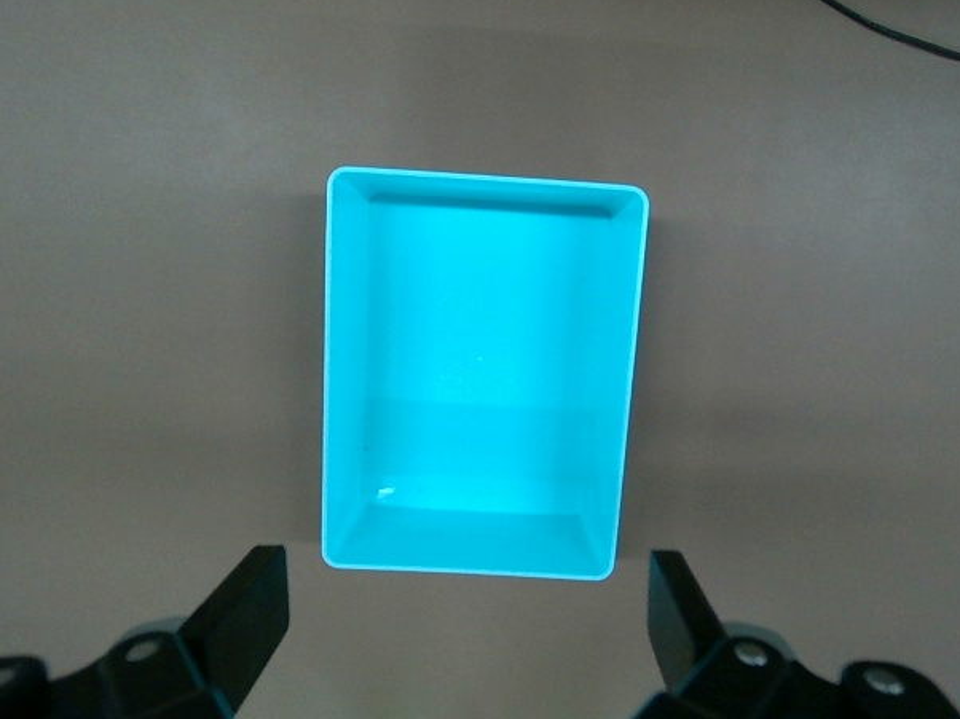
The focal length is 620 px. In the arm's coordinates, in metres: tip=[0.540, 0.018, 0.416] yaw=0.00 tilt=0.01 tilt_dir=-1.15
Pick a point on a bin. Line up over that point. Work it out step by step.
Bin: at (482, 372)
Where the gripper would land: (495, 348)
Offset right in the image ≈ -0.013 m
Offset up in the image ≈ -0.022 m
Image right, in the arm's axes = (cos(yaw), sin(yaw)) = (cos(0.00), sin(0.00)) = (1.000, 0.000)
Image up, in the arm's axes = (-sin(yaw), cos(yaw)) = (0.000, 1.000)
Move = offset right * image right + offset up * image up = -0.013 * (1.000, 0.000) + (-0.022) * (0.000, 1.000) = (-0.013, -0.022) m
New position = tip + move = (0.540, 0.018) + (-0.013, -0.022) = (0.527, -0.004) m
Distance to move = sqrt((-0.013)^2 + (-0.022)^2) = 0.026 m
Lined up already (within 0.02 m)? 0.026 >= 0.02, so no
